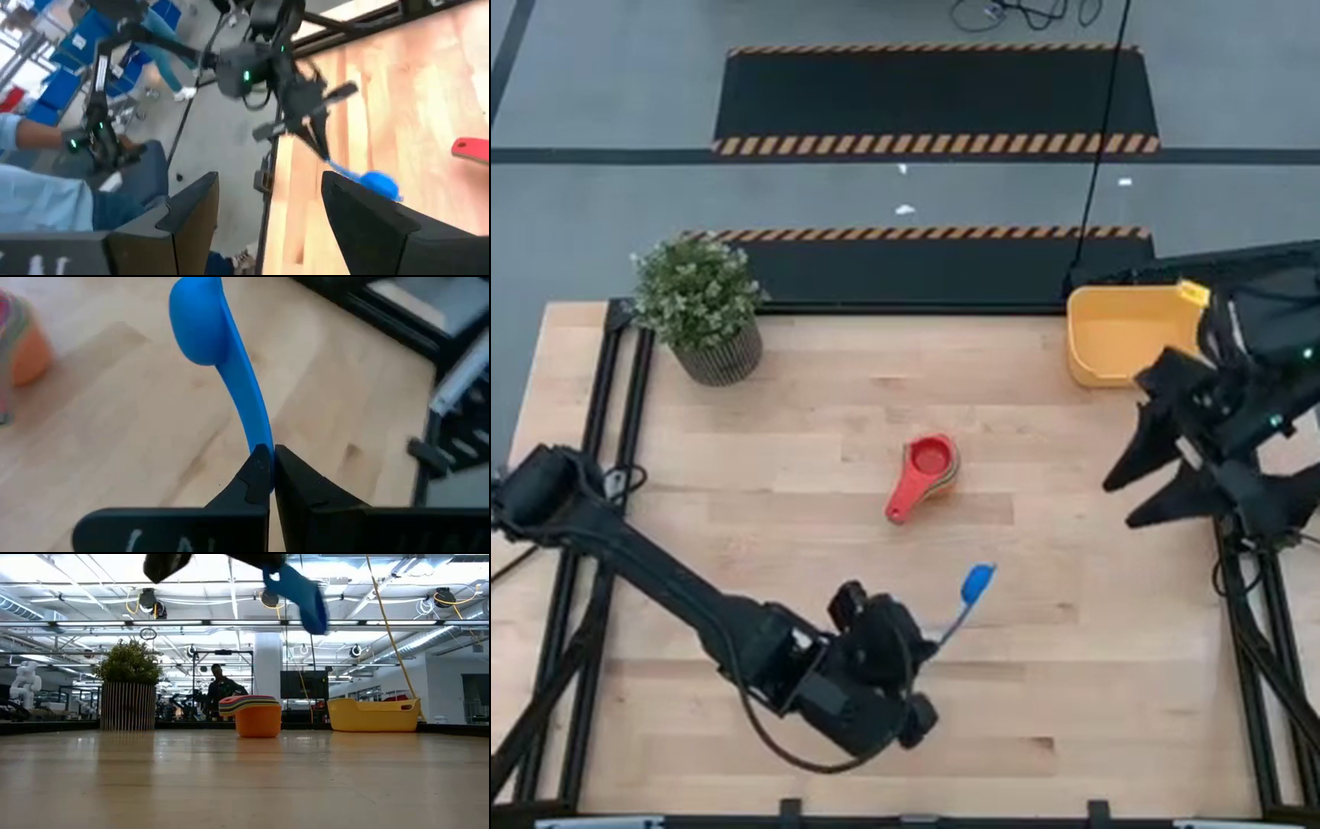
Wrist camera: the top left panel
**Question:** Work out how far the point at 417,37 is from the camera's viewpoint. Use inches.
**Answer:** 23.3 inches from the camera.

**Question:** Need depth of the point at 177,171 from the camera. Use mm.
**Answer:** The camera is 2293 millimeters from the point at 177,171.

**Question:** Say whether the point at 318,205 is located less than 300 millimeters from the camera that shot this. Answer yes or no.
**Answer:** no

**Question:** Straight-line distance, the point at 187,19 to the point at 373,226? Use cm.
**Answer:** Somewhere around 439.7 centimeters.

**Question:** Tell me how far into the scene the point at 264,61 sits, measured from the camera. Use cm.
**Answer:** Looks like 37.2 centimeters.

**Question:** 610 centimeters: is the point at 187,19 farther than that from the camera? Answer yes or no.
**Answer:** no

